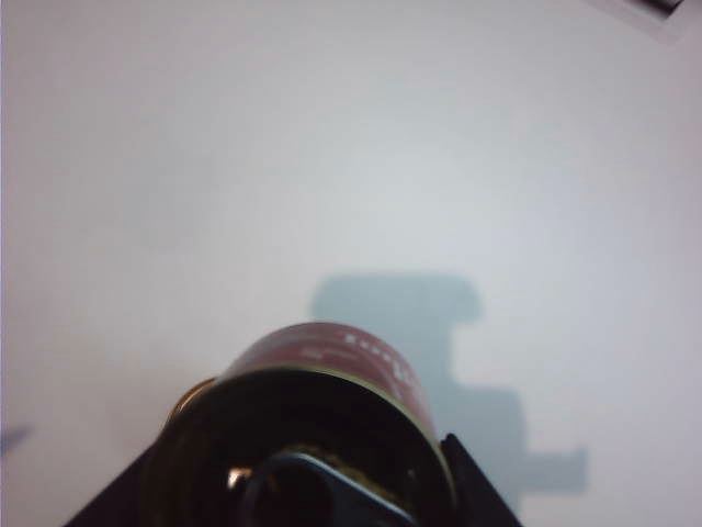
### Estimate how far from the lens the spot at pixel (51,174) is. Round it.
Around 31 cm.

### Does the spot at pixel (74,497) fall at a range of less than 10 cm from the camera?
no

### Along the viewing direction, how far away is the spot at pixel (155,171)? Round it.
It's about 31 cm away.

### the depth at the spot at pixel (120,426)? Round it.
Maybe 26 cm.

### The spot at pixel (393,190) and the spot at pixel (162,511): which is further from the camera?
The spot at pixel (393,190) is the farther one.

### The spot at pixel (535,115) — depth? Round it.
Around 31 cm.

